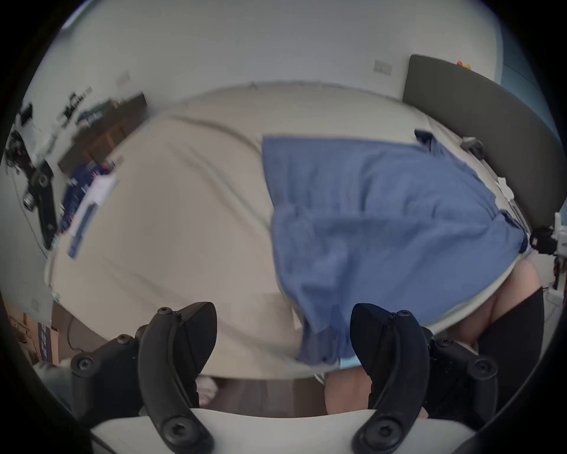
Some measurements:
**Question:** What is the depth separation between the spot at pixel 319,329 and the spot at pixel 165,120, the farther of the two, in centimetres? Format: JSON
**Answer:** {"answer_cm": 49.3}

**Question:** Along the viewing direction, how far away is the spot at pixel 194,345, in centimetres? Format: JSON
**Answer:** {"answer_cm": 6.2}

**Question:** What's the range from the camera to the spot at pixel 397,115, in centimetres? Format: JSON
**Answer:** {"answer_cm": 55.3}

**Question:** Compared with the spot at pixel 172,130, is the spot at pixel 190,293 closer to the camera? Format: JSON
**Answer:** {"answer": true}

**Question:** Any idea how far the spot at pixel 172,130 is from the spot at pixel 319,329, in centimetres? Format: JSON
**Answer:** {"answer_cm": 74.7}

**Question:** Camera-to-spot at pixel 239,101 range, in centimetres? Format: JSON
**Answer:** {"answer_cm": 62.6}

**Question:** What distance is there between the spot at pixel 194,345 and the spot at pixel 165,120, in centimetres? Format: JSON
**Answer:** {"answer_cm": 102.4}

